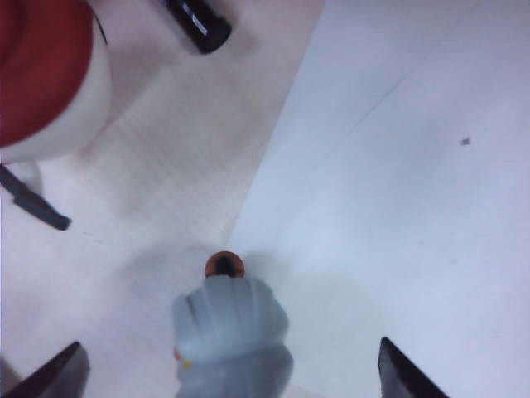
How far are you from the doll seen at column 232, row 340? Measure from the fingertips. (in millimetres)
5 mm

